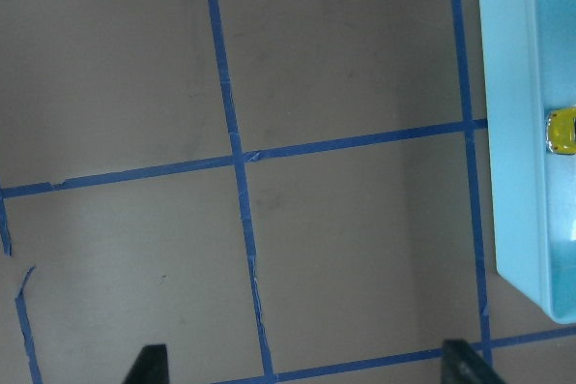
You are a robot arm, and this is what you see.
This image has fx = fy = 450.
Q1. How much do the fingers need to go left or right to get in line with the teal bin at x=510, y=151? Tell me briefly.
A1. Roughly 21.1 centimetres to the right.

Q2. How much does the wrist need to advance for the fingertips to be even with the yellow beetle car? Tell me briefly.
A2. About 28.6 centimetres along the axis.

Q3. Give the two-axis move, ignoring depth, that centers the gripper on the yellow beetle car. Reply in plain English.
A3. 27.3 centimetres to the right and 8.3 centimetres up to line up with the yellow beetle car.

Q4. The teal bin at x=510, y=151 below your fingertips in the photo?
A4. No.

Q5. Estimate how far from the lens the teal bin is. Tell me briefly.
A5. Maybe 41.5 centimetres.

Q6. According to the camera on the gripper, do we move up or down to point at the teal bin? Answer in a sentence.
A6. That's a move up.

